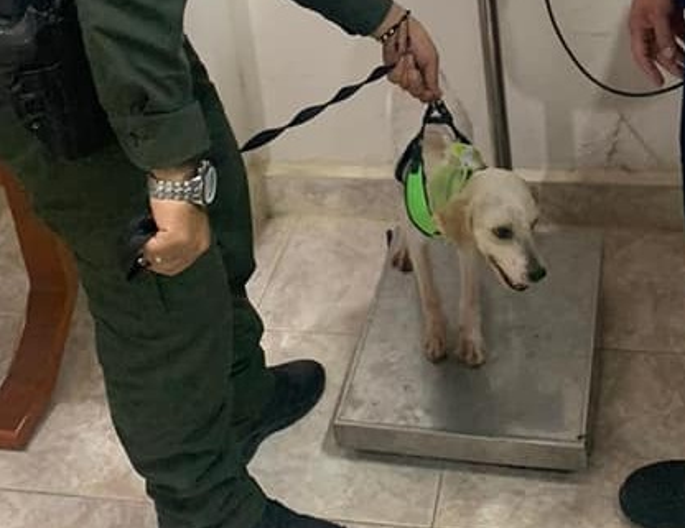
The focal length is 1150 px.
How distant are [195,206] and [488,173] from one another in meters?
0.54

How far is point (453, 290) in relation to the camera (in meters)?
1.81

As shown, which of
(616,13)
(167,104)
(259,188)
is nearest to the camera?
(167,104)

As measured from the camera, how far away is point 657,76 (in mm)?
1344

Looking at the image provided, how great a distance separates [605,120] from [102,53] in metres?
1.17

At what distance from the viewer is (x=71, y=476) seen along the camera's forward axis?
5.62ft

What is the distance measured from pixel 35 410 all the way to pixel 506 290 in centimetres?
75

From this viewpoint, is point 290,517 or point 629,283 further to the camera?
point 629,283

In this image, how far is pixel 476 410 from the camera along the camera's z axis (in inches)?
63.9

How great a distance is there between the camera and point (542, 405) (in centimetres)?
162

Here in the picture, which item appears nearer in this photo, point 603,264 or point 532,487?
point 532,487

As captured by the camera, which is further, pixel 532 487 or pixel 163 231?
pixel 532 487

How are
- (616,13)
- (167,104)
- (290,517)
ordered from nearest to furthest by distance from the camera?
1. (167,104)
2. (290,517)
3. (616,13)

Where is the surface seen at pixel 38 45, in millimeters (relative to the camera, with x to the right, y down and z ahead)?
(-278, -201, 1057)

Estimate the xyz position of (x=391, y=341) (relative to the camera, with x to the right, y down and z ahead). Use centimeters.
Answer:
(7, 12, 176)

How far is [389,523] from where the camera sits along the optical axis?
1.57 meters

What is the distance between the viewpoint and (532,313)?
1.77 metres

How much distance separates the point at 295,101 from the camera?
206 centimetres

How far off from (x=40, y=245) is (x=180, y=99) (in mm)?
900

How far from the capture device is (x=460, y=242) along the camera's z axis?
1.60 meters

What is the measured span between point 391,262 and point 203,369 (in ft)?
2.15

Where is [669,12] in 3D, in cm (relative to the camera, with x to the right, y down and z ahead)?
(36, -28, 126)

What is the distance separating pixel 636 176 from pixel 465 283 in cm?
50
